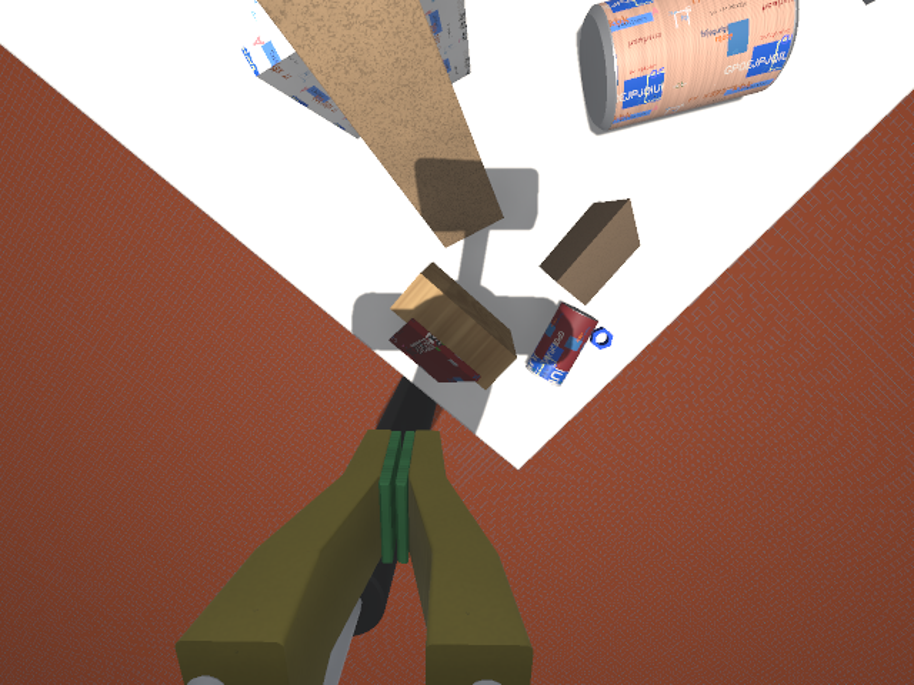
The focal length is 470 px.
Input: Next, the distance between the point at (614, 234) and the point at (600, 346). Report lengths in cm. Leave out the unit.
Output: 11.3
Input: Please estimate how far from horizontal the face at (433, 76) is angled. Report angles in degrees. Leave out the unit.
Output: 61
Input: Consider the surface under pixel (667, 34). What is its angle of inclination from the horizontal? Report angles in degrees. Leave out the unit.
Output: 3
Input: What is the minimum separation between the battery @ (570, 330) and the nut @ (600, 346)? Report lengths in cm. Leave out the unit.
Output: 0.6
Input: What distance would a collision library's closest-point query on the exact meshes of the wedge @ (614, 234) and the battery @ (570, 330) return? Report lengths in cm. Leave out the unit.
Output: 0.5
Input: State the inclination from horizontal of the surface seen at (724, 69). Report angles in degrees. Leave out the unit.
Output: 39
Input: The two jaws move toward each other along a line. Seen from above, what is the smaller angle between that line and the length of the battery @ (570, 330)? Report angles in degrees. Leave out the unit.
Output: 65
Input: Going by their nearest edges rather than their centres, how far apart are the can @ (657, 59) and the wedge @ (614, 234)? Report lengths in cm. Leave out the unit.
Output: 4.7
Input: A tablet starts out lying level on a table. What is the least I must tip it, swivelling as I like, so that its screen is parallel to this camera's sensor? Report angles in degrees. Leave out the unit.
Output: 15
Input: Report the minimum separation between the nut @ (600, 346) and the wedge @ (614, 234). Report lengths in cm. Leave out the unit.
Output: 2.1
